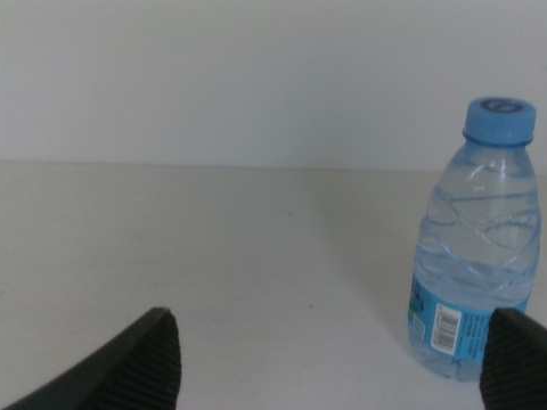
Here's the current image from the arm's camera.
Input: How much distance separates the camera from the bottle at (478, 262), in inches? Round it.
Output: ~10 inches
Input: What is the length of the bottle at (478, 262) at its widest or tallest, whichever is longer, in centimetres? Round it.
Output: ~16 centimetres
